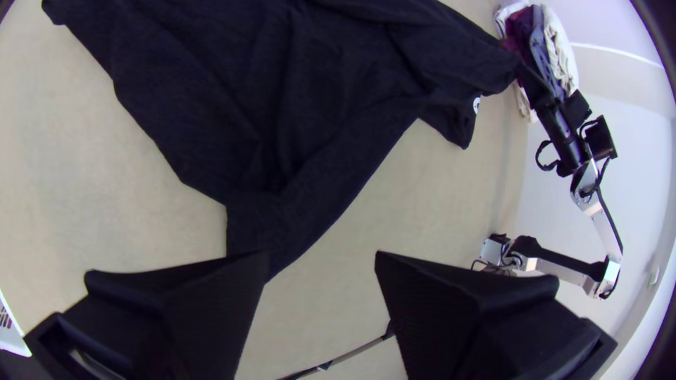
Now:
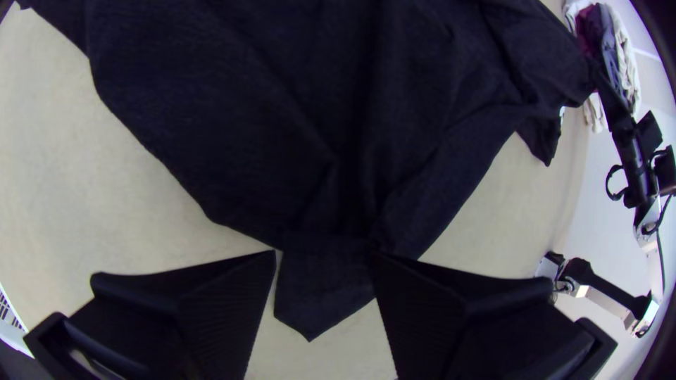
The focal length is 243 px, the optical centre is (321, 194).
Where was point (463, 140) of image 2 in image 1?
[362, 126]
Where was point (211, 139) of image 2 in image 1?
[185, 128]
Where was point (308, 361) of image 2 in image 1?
[260, 318]
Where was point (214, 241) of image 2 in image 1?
[183, 200]
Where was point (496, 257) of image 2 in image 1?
[424, 230]
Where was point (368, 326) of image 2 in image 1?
[307, 284]
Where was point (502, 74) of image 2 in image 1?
[400, 75]
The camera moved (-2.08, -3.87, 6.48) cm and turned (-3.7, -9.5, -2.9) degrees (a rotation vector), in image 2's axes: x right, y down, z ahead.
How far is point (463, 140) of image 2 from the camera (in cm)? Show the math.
Match in image 1: (362, 126)
Lens distortion: too large to triangulate
Depth by eye ≈ 14.9 cm
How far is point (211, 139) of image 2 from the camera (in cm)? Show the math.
Match in image 1: (185, 128)
Lens distortion: too large to triangulate
Depth by eye ≈ 10.4 cm
